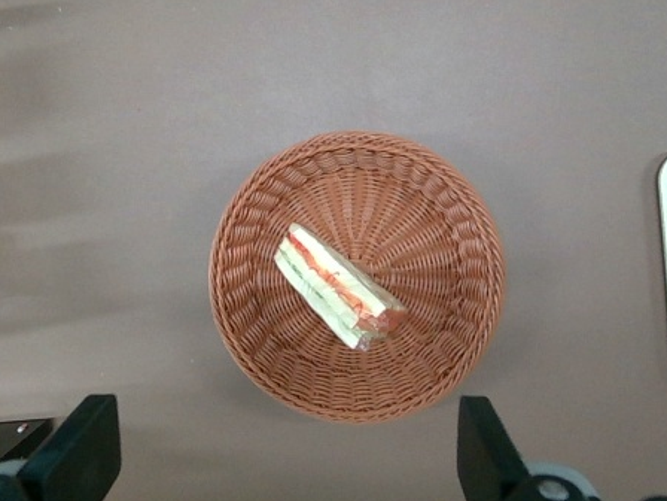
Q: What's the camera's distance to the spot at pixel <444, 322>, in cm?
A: About 61.3 cm.
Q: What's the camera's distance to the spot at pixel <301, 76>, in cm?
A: About 60.4 cm.
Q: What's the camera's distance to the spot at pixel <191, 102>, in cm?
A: About 61.2 cm.
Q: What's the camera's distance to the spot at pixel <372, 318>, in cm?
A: About 50.8 cm.
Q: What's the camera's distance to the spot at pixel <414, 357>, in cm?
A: About 61.8 cm.
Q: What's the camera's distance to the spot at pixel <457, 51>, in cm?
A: About 59.4 cm.
